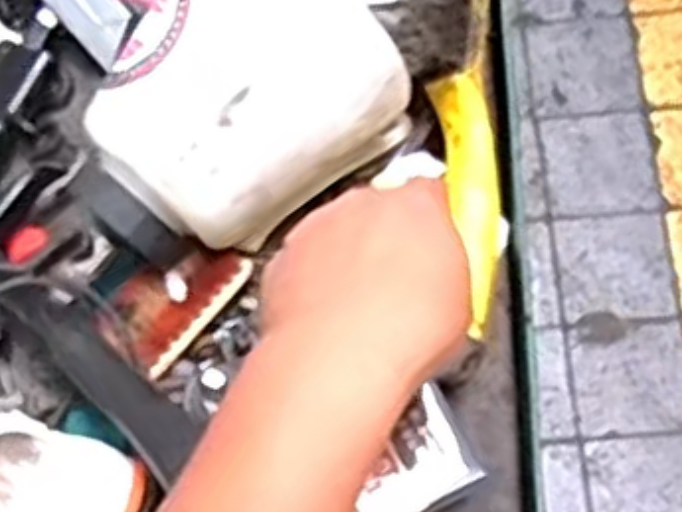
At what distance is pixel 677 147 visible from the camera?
64.45 inches

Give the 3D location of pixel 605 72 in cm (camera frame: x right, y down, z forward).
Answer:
(36.9, -25.4, 169.5)

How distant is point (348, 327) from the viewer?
0.41 meters

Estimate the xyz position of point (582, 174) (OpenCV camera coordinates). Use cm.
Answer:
(32.3, -10.7, 161.6)

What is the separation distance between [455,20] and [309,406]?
277 millimetres

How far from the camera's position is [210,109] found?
1.748 feet

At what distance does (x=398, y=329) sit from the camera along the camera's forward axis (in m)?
0.42

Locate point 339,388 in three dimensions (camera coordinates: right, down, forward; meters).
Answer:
(-0.001, 0.044, 0.395)

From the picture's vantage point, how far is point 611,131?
164.6cm

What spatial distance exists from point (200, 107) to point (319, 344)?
0.556 feet

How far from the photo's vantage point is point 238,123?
0.54 meters

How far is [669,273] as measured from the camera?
1567mm

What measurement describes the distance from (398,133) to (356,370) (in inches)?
10.62

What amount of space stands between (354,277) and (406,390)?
0.04m

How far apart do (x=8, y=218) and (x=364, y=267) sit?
25.2 centimetres

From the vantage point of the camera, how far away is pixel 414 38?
0.60 metres

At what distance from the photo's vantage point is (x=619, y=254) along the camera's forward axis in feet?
5.15

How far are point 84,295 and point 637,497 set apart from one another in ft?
3.39
